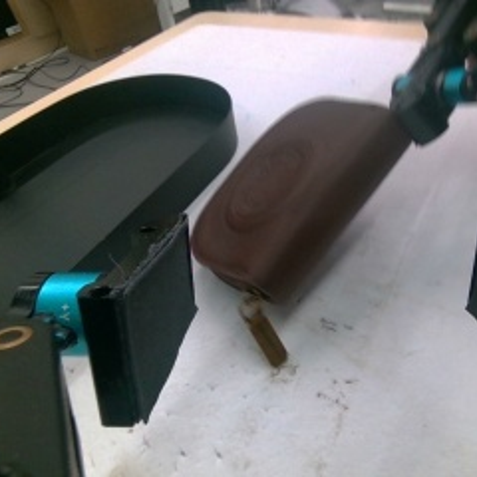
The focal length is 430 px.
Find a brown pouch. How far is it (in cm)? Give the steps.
Position in the image: (307, 175)
Edge pixels: (228, 280), (360, 104)
Apparent size = √((360 − 228)² + (280 − 104)²) = 220 px
True size ≈ 11.2 cm
Depth = focal length × true size ÷ apparent size = 430 × 11.2 ÷ 220 = 21.9 cm
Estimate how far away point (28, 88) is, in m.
2.112
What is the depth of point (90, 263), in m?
0.213
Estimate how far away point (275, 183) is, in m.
0.215
